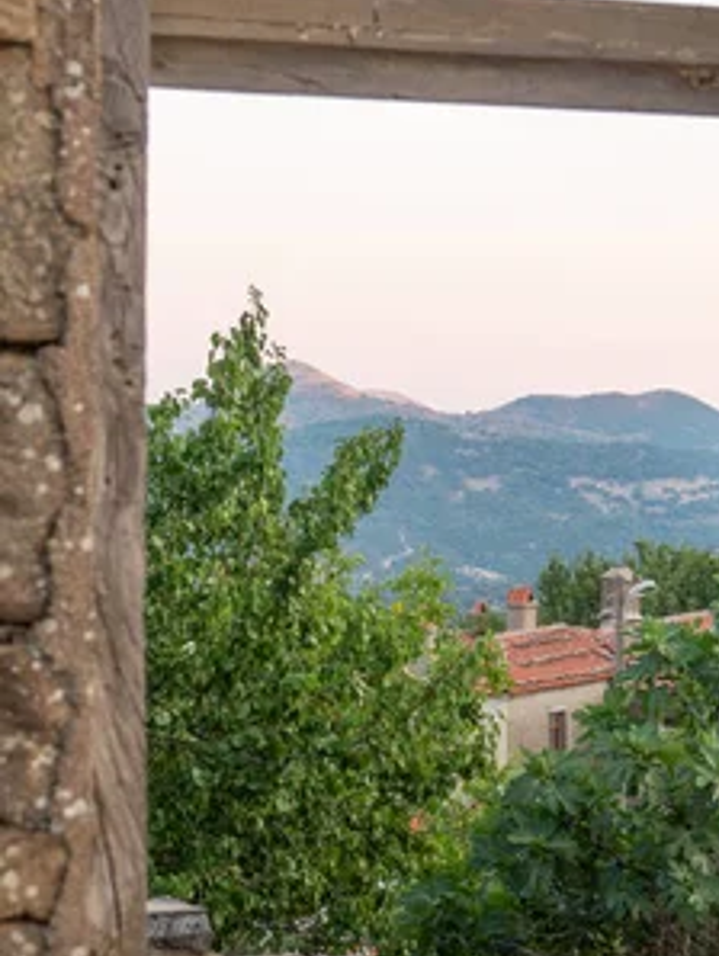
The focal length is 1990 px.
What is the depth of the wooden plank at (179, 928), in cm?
400.0
